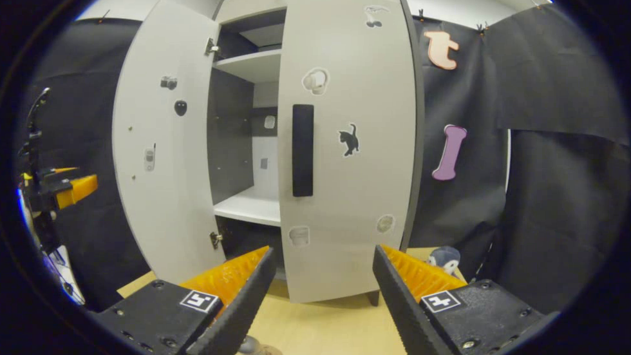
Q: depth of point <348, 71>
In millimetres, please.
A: around 308 mm
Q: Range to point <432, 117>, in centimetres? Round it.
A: around 80 cm
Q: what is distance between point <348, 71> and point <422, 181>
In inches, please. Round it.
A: around 30 in
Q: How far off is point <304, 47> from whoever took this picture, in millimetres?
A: around 281 mm
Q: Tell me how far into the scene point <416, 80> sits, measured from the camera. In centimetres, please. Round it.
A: around 32 cm
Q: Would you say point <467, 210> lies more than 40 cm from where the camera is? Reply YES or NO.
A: YES
